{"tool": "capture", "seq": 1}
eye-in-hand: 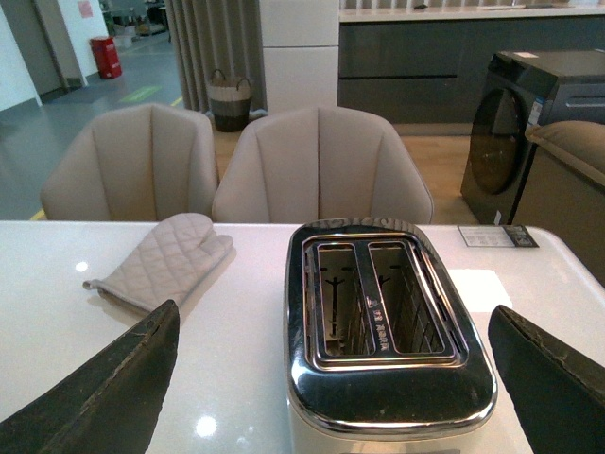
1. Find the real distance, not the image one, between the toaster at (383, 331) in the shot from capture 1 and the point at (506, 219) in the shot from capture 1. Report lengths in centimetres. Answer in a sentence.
The direct distance between the toaster at (383, 331) in the shot from capture 1 and the point at (506, 219) in the shot from capture 1 works out to 181.9 cm.
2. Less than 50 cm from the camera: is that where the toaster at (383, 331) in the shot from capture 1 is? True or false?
true
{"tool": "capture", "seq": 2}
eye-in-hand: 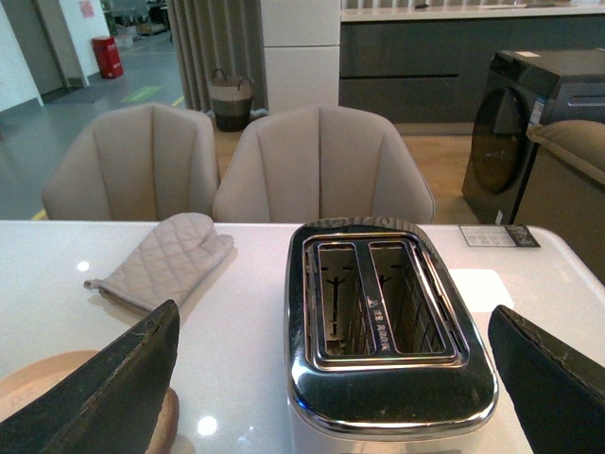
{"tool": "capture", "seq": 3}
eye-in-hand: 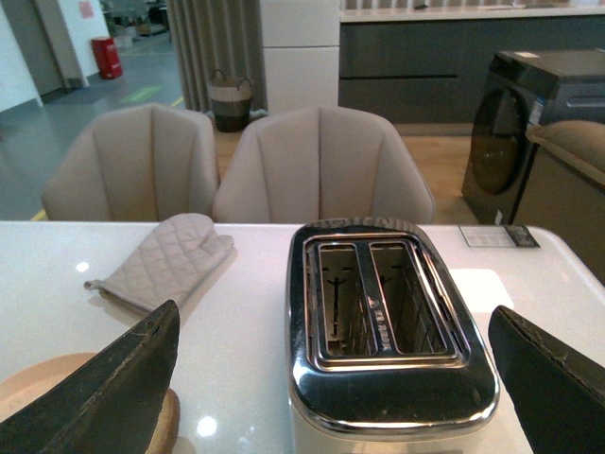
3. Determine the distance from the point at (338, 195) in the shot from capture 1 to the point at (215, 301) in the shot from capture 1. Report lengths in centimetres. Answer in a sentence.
The direct distance between the point at (338, 195) in the shot from capture 1 and the point at (215, 301) in the shot from capture 1 works out to 44.2 cm.
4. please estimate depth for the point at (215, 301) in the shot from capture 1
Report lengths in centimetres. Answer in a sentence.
The point at (215, 301) in the shot from capture 1 sits 59.2 cm from the camera.
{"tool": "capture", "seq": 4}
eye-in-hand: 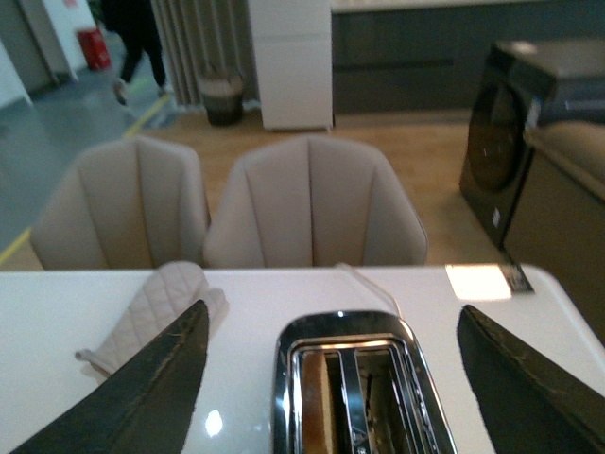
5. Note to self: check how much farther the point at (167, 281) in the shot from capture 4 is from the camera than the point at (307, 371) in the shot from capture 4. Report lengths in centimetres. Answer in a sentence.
Measured from the camera, the point at (167, 281) in the shot from capture 4 sits behind the point at (307, 371) in the shot from capture 4 by 33.7 cm.
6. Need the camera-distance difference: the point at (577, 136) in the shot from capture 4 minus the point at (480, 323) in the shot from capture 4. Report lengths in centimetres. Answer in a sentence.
The depth gap between the point at (480, 323) in the shot from capture 4 and the farther point at (577, 136) in the shot from capture 4 is 121.5 cm.
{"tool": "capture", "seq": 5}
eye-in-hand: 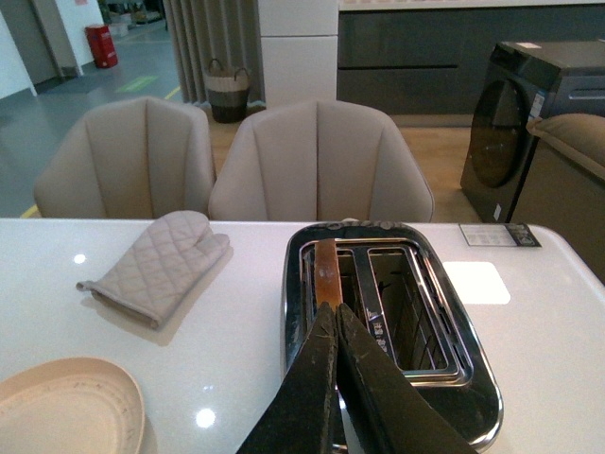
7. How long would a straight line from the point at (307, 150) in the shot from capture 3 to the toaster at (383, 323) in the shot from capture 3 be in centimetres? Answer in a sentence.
In the real scene, the point at (307, 150) in the shot from capture 3 and the toaster at (383, 323) in the shot from capture 3 are separated by 65.7 cm, point to point.
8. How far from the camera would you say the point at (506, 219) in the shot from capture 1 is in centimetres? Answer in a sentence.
The point at (506, 219) in the shot from capture 1 lies at roughly 184.8 cm from the camera.
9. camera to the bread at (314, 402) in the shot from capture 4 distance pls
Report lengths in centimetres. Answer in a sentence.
By my estimate, the bread at (314, 402) in the shot from capture 4 is 34.3 cm from the camera.
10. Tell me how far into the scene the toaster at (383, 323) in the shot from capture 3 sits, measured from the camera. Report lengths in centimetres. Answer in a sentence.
The distance from the camera to the toaster at (383, 323) in the shot from capture 3 comes out to 30.3 cm.
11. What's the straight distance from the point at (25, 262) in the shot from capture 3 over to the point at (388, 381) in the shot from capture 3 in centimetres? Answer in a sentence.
The straight-line distance between the point at (25, 262) in the shot from capture 3 and the point at (388, 381) in the shot from capture 3 is 70.9 cm.
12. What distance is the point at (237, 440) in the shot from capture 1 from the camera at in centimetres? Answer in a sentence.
The point at (237, 440) in the shot from capture 1 lies at roughly 41.3 cm from the camera.
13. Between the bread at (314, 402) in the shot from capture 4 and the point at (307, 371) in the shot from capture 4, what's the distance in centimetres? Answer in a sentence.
The bread at (314, 402) in the shot from capture 4 and the point at (307, 371) in the shot from capture 4 sit about 3.4 cm from each other.
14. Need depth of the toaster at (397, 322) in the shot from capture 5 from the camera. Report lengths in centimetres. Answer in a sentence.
Looking through the camera, the toaster at (397, 322) in the shot from capture 5 is about 41.1 cm away.
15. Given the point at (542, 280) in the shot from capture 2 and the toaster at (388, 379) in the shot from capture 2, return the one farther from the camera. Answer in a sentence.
Comparing how far the point at (542, 280) in the shot from capture 2 and the toaster at (388, 379) in the shot from capture 2 are from the camera, the farther is the point at (542, 280) in the shot from capture 2.
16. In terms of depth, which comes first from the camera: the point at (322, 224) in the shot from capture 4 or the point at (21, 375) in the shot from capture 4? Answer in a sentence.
Of the point at (322, 224) in the shot from capture 4 and the point at (21, 375) in the shot from capture 4, the lower depth value goes to the point at (21, 375) in the shot from capture 4.
